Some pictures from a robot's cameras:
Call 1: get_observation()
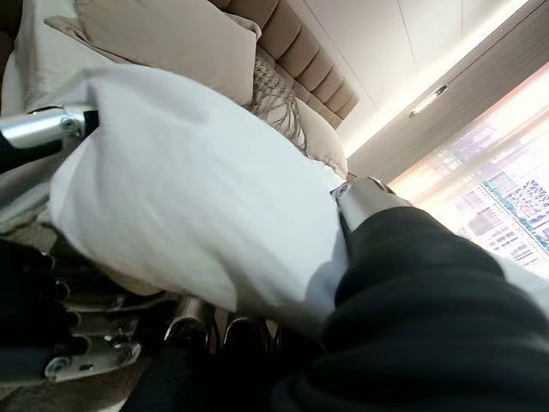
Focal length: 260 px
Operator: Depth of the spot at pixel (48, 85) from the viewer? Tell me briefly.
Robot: Maybe 48.0 cm.
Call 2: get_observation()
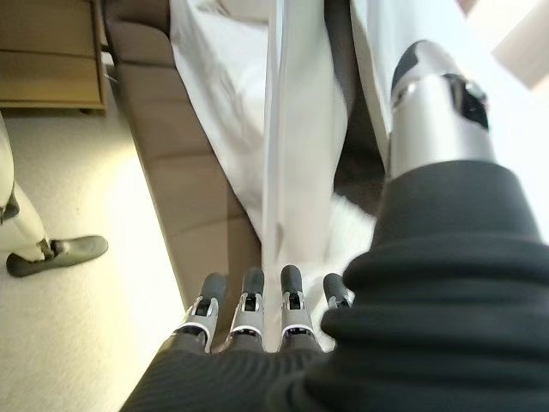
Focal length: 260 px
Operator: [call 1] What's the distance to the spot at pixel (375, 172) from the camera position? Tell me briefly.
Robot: 292.9 cm.
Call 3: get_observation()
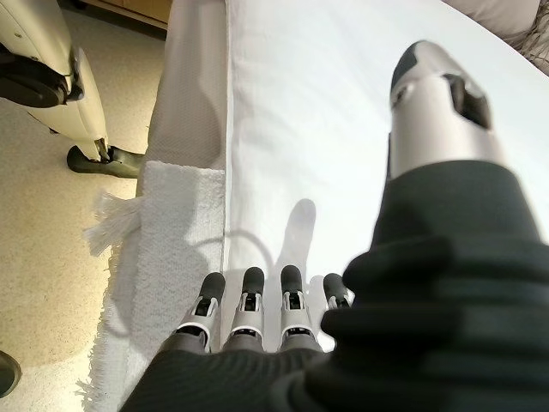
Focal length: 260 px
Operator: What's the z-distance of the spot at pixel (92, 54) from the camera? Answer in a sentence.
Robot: I'd estimate 69.7 cm.
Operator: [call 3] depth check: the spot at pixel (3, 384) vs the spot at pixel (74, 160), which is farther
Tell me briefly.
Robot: Probably the spot at pixel (74, 160).
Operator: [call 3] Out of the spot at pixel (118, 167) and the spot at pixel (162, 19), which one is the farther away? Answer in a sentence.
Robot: The spot at pixel (162, 19) is further away.
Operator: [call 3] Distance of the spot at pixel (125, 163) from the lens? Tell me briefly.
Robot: Roughly 60.1 cm.
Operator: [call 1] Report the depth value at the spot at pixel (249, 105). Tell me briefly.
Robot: 110.7 cm or so.
